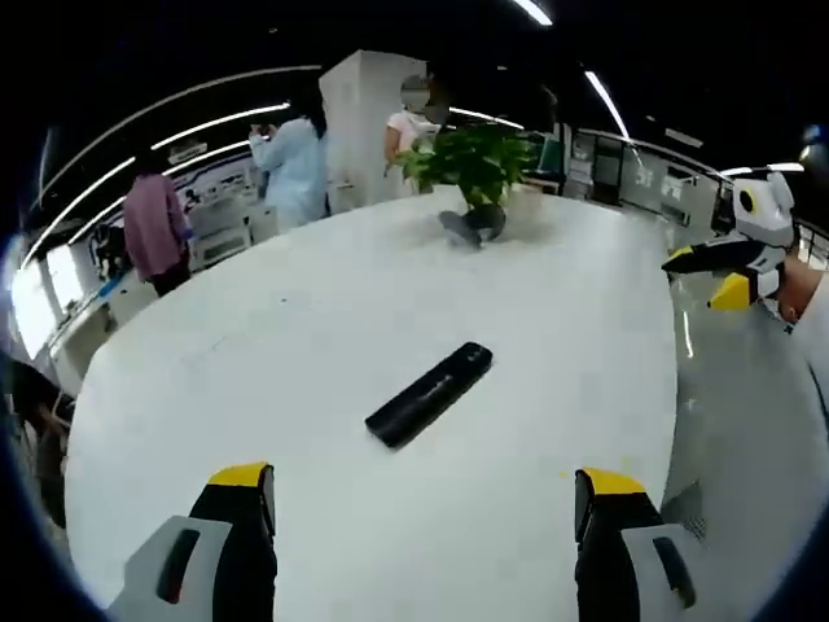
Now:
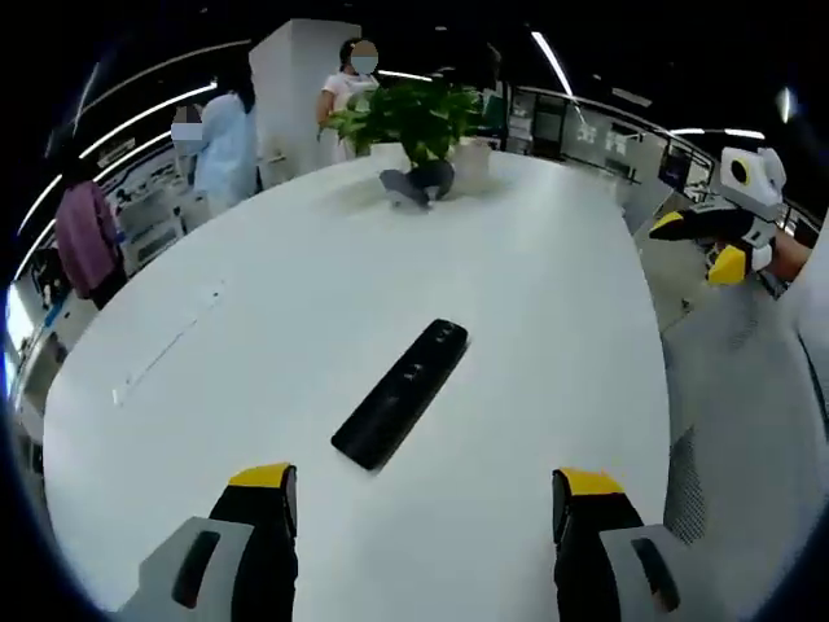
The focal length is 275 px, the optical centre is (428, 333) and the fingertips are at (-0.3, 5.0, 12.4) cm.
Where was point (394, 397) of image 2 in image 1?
[423, 396]
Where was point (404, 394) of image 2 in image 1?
[432, 395]
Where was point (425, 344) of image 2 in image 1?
[456, 360]
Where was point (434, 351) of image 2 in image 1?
[463, 367]
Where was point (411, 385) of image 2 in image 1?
[438, 390]
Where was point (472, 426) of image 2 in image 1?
[483, 430]
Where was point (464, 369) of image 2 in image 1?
[486, 384]
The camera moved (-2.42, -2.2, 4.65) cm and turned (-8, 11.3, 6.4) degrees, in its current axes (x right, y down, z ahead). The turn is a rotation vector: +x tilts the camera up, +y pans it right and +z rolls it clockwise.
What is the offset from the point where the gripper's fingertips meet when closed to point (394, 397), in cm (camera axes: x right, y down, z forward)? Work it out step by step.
Match in image 1: (423, 396)
Lens distortion: small
Without the rotation = (423, 396) rotated by (8, -11.3, -6.4) degrees = (374, 361)
Parallax in y = 361 − 397 = -36 px
Pixels from centre = 361 − 333 = 28 px
Depth = (focal length × move down − pixels from centre × move ahead) / parallax = (275 × (-2.2) − 28 × 4.65) / (-36) = (-605 − 130.2) / (-36) = -735.2 / (-36) = 20.4 cm
Right of the camera ≈ -2.6 cm
Down from the camera ≈ 4.9 cm
From the fingertips = (right, down, depth) − fingertips = (-2.6, 4.9, 20.4) − (-0.3, 5.0, 12.4) = (-2.3, -0.1, 8.0) cm
Between the fingers? no
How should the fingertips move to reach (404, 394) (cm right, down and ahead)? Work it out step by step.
Match in image 1: (432, 395)
Lens distortion: small
Without the rotation = (432, 395) rotated by (8, -11.3, -6.4) degrees = (382, 358)
Parallax in y = 358 − 394 = -36 px
Pixels from centre = 358 − 333 = 25 px
Depth = (focal length × move down − pixels from centre × move ahead) / parallax = (275 × (-2.2) − 25 × 4.65) / (-36) = (-605 − 116.25) / (-36) = -721.25 / (-36) = 20.0 cm
Right of the camera = (x − centre x) × depth / focal length = (404 − 428) × 20.0 / 275 = -1.7 cm
Down from the camera = (y − centre y) × depth / focal length = (394 − 333) × 20.0 / 275 = 4.4 cm
From the fingertips = (right, down, depth) − fingertips = (-1.7, 4.4, 20.0) − (-0.3, 5.0, 12.4) = (-1.4, -0.6, 7.6) cm
Between the fingers? no
